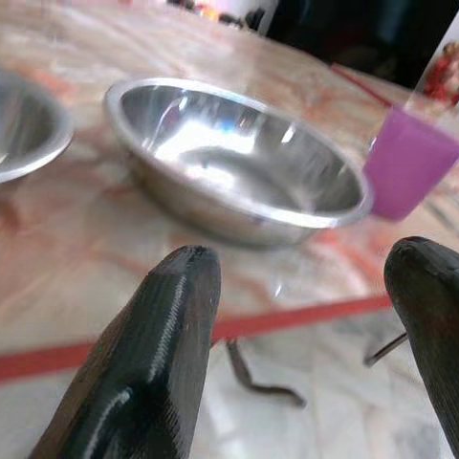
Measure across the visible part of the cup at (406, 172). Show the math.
Real size ≈ 6.1 cm
Endpoints: (370, 151), (433, 188)
Size in pixels = √((433 - 370)² + (188 - 151)²) = 73 px
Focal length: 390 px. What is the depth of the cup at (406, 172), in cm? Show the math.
Distance = focal length · real size / size in pixels = 390 · 6.1 / 73 = 32.6 cm
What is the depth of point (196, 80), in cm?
44.5
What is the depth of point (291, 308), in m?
0.193
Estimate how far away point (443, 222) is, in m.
0.377
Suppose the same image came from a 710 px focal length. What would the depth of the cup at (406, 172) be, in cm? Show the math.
Distance = focal length · real size / size in pixels = 710 · 6.1 / 73 = 59.3 cm
